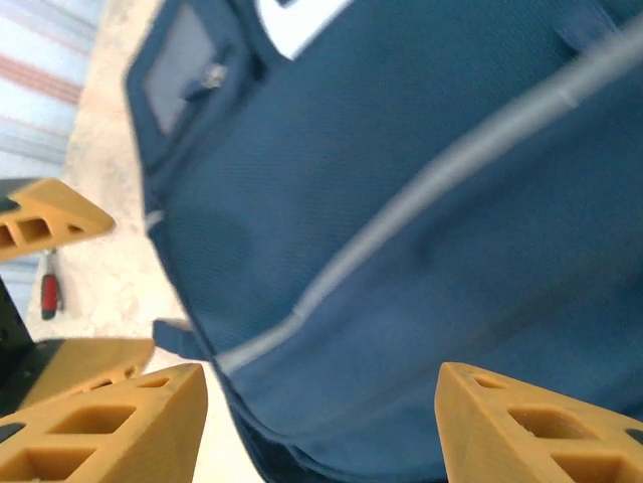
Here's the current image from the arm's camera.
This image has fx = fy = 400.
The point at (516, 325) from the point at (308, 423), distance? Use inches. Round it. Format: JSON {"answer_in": 4}
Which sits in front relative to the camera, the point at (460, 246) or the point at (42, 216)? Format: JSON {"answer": "point at (460, 246)"}
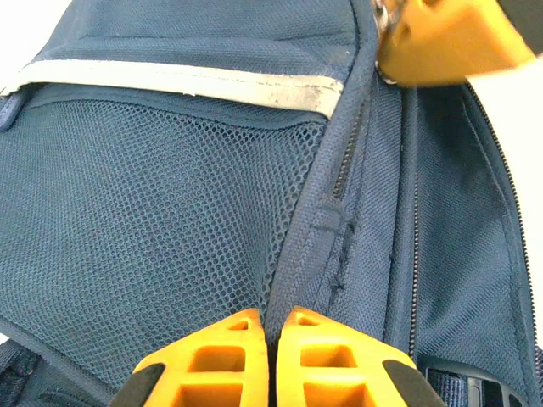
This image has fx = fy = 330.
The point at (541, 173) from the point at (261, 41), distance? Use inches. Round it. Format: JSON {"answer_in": 7}
